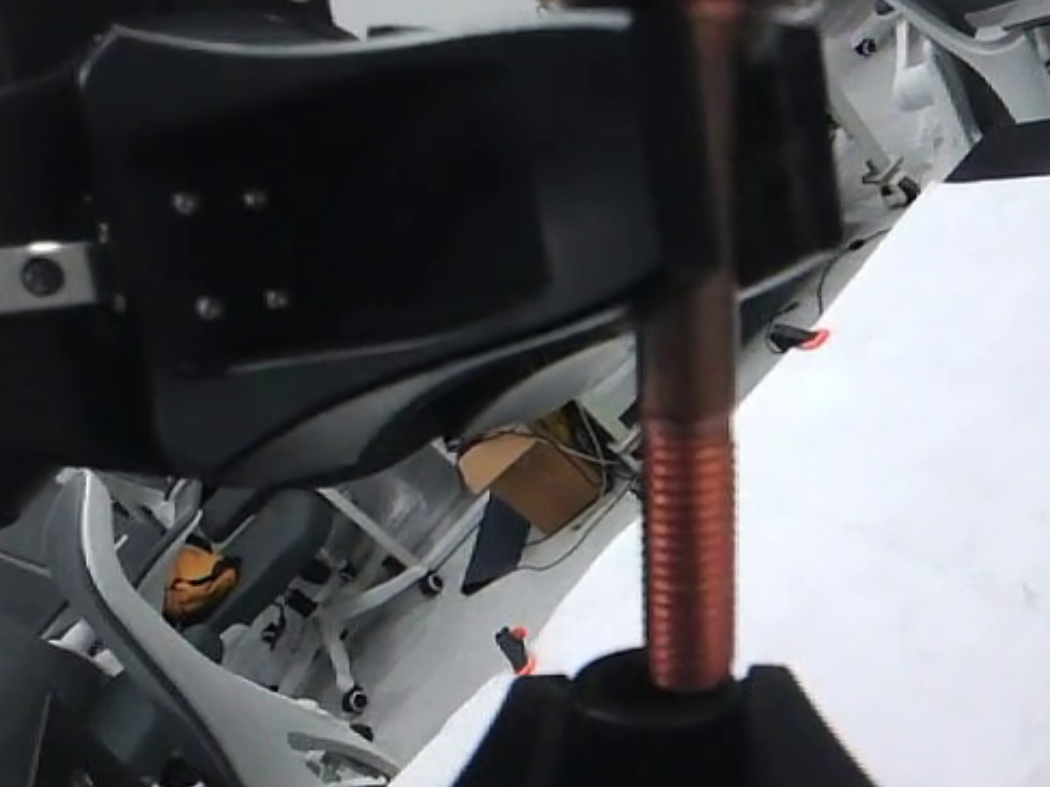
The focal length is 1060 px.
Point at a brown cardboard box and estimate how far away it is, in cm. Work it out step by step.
Pixel: (542, 484)
Endpoints: (478, 444), (586, 508)
Apparent span = sqrt((586 - 478)**2 + (508 - 444)**2) = 126 px
Actual span ~ 30.3 cm
Distance = focal length * actual span / apparent span = 1060 * 30.3 / 126 = 254.9 cm
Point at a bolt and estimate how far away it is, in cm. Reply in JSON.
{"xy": [44, 279], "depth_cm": 13.8}
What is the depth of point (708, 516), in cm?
10.2
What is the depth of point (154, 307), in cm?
12.8
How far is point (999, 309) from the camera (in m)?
0.654
